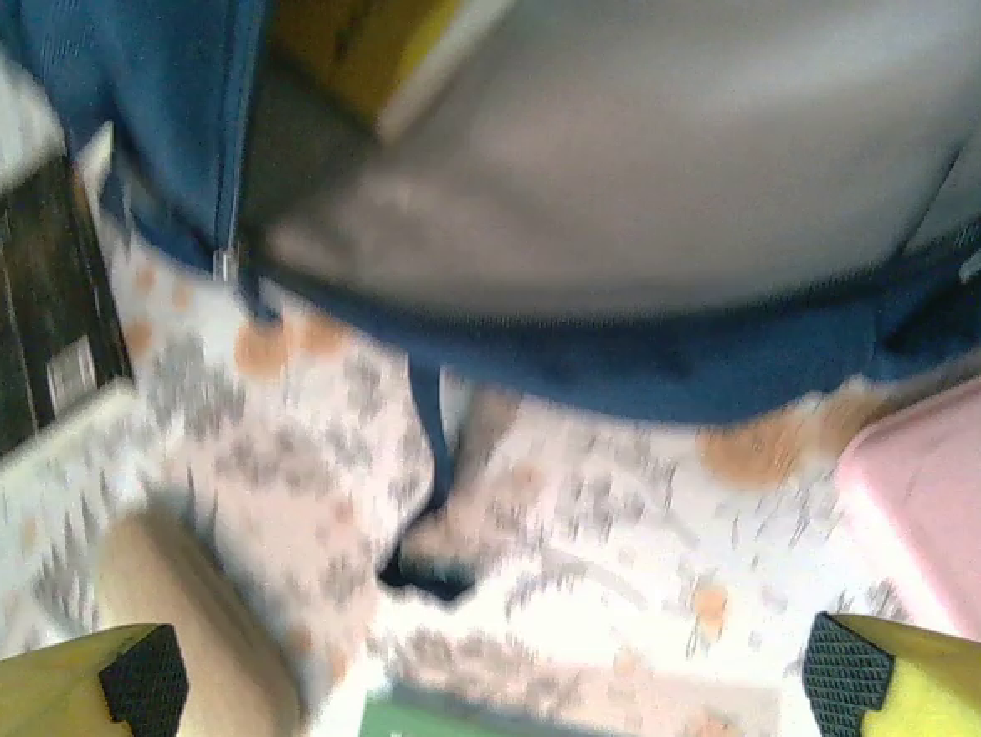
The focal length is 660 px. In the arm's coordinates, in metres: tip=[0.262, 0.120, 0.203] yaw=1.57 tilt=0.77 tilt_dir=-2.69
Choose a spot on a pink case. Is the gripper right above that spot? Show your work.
Pink case: pixel (928, 478)
Where the gripper would land: (676, 590)
Error right in the picture: about 0.087 m
Error up in the picture: about 0.036 m
Picture right, in the arm's axes = (cos(yaw), sin(yaw)) = (cos(1.57), sin(1.57)) = (0.001, 1.000)
Picture up, in the arm's axes = (-sin(yaw), cos(yaw)) = (-1.000, 0.001)
Move = error right * picture right + error up * picture up = 0.087 * (0.001, 1.000) + 0.036 * (-1.000, 0.001) = (-0.036, 0.087) m
Target = tip + move = (0.262, 0.120) + (-0.036, 0.087) = (0.226, 0.207) m
Length of the move = sqrt((-0.036)^2 + 0.087^2) = 0.094 m
Lined up (within 0.02 m)? 0.094 >= 0.02, so no
